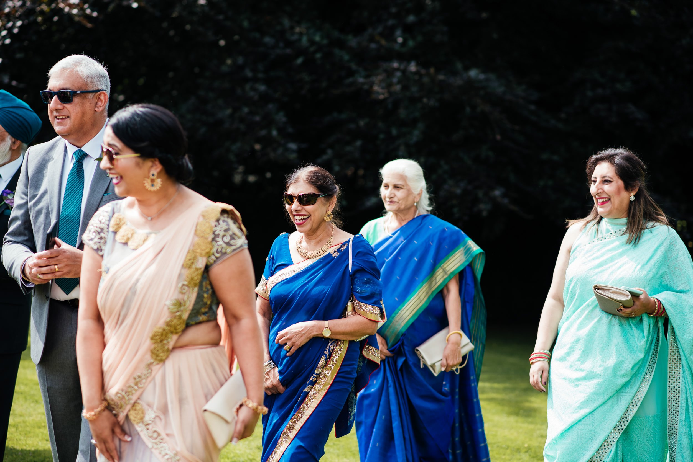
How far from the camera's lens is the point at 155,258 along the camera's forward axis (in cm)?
220

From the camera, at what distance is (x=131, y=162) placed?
7.28 feet

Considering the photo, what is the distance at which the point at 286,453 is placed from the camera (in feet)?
11.0

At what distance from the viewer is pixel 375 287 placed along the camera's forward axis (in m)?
3.61

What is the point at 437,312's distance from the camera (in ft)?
15.9

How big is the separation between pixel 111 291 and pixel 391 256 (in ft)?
9.66

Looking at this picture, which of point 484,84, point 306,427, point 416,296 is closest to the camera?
point 306,427

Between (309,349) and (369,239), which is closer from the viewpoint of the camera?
(309,349)

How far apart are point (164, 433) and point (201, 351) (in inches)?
11.3

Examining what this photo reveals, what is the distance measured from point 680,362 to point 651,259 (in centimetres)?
59

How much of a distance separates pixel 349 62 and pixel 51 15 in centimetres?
420

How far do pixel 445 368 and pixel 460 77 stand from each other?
19.5ft

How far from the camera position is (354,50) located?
400 inches

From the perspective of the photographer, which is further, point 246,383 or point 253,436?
point 253,436

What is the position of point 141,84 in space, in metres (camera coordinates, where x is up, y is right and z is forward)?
(2.38, -3.33, 10.83)

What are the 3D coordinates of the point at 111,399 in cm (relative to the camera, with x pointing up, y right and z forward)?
(-56, -78, 221)

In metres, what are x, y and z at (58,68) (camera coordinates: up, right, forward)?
(0.75, -1.34, 3.09)

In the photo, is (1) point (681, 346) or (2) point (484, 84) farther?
(2) point (484, 84)

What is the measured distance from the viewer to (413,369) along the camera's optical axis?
4711 millimetres

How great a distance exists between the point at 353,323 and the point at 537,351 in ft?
3.94

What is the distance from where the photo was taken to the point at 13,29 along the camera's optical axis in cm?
853

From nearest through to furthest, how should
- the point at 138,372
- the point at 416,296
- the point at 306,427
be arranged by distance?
the point at 138,372, the point at 306,427, the point at 416,296

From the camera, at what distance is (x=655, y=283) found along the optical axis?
3684 mm
